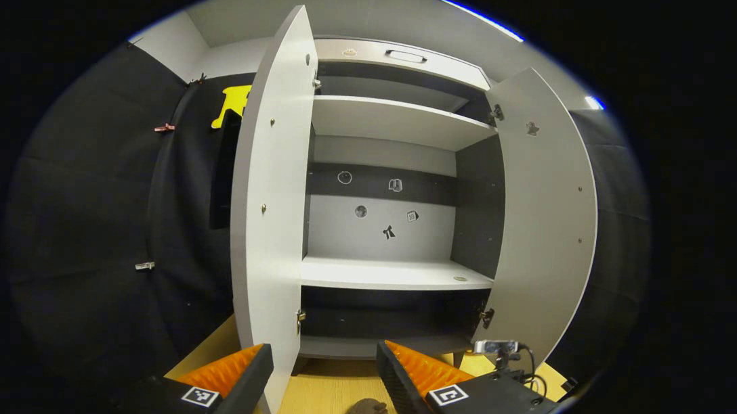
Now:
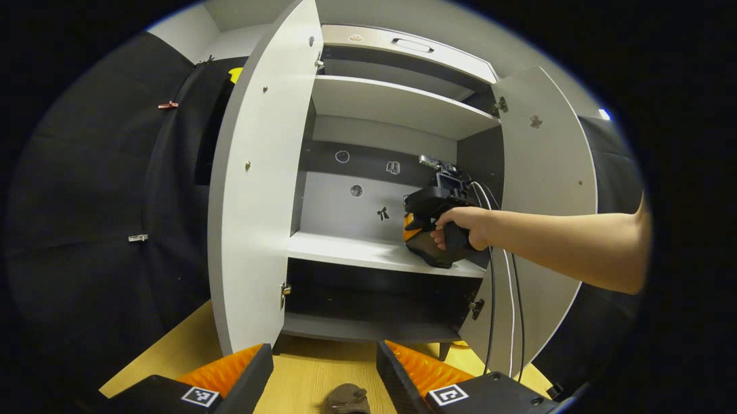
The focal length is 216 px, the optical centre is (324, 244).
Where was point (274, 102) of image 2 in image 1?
[280, 129]
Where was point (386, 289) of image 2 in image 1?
[397, 305]
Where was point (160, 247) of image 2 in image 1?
[168, 275]
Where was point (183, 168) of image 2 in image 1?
[186, 194]
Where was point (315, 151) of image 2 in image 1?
[317, 174]
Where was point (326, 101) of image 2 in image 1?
[325, 121]
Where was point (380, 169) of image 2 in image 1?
[382, 188]
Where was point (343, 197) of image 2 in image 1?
[348, 219]
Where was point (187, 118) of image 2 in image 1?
[184, 141]
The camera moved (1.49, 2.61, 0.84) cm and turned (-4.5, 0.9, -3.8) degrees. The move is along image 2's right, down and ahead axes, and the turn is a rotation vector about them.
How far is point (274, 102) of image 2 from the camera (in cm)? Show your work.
In image 1: (280, 129)
Lens distortion: too large to triangulate
Estimated depth: about 19.3 cm
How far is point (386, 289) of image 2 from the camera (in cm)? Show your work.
In image 1: (397, 305)
Lens distortion: too large to triangulate
Estimated depth: about 68.8 cm
